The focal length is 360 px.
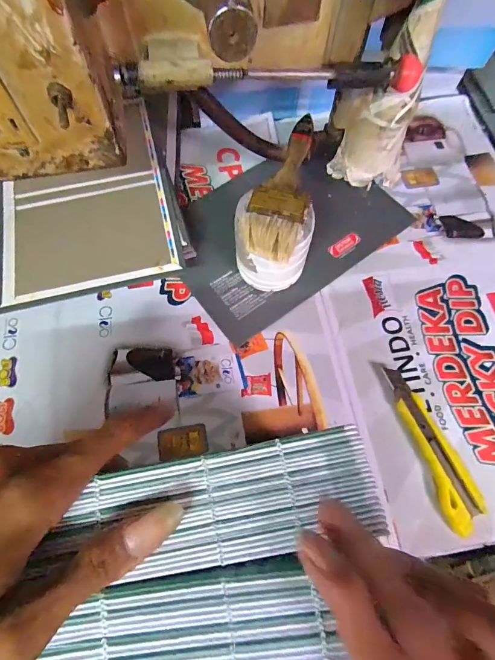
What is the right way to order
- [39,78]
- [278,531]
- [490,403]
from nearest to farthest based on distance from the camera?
[278,531] → [39,78] → [490,403]

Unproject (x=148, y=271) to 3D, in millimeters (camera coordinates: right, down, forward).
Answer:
(-116, -68, 426)

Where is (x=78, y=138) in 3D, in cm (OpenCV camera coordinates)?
(-12.7, -14.5, 27.4)

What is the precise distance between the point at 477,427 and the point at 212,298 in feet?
1.105

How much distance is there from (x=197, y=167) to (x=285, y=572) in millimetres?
526

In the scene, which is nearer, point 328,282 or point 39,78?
point 39,78

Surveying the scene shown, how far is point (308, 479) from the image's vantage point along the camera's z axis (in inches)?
6.95

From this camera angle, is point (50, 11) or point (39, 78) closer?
point (50, 11)

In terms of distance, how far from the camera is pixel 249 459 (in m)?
0.181

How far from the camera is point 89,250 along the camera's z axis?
0.518 metres

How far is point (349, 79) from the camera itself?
12.68 inches

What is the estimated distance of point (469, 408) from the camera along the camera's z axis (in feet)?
1.339

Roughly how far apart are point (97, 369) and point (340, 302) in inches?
11.99

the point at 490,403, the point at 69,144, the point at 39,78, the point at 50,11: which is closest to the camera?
the point at 50,11

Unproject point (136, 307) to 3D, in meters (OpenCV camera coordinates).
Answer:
(-0.138, -0.027, 0.451)

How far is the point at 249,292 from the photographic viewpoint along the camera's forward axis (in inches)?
18.12

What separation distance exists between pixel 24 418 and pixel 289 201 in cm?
37.1

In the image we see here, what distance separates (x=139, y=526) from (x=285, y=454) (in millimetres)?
74

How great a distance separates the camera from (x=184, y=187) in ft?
1.720

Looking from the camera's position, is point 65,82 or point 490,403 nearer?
point 65,82

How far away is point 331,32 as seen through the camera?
326 millimetres

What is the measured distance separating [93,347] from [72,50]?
296 millimetres

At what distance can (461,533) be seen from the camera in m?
0.346
